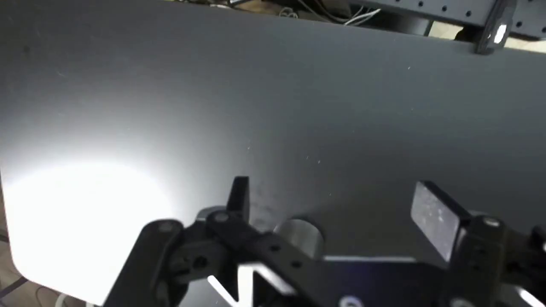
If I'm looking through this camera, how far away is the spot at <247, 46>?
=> It's about 492 mm away.
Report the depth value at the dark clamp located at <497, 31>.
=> Estimated at 389 mm.
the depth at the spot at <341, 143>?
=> 498 mm from the camera.
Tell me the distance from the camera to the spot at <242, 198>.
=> The camera is 135 mm from the spot at <242, 198>.
